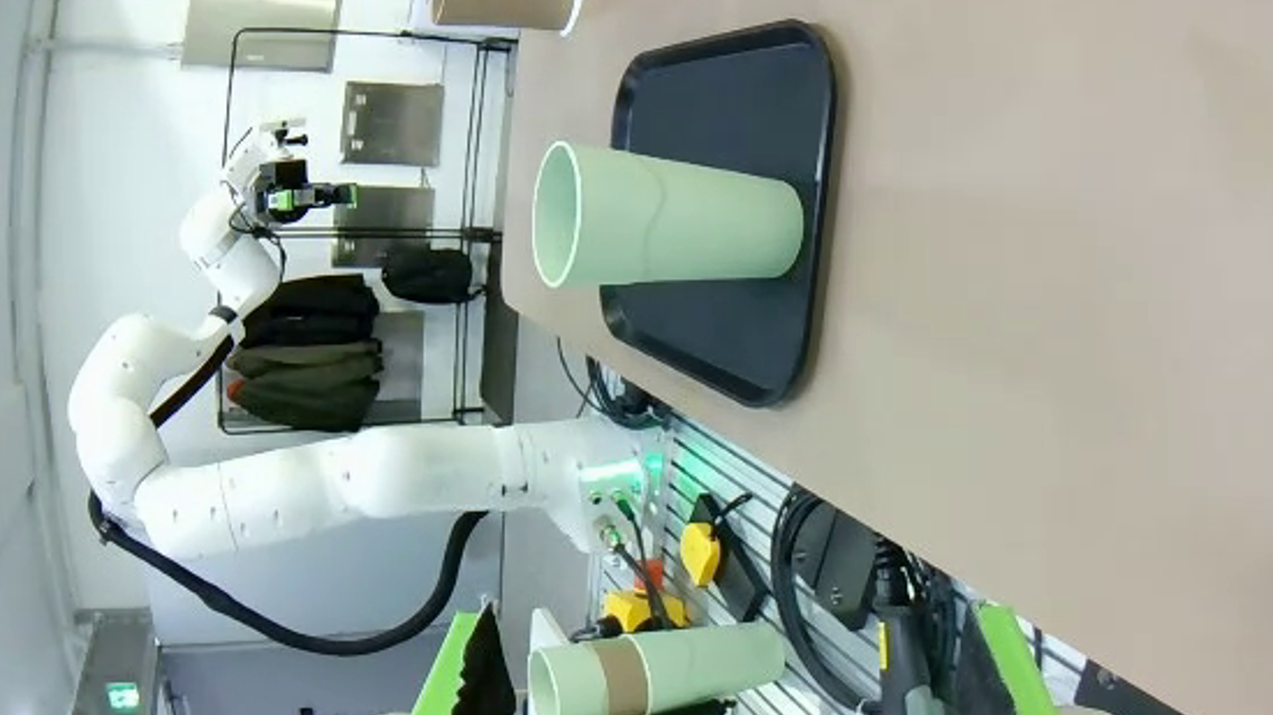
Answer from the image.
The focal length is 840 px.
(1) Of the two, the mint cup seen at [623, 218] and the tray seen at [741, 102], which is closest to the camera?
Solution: the mint cup
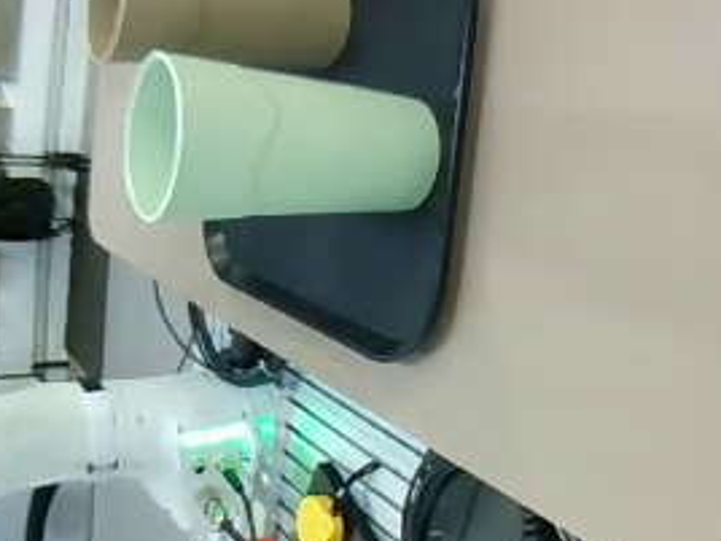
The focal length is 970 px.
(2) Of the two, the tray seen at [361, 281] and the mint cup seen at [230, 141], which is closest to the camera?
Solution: the mint cup
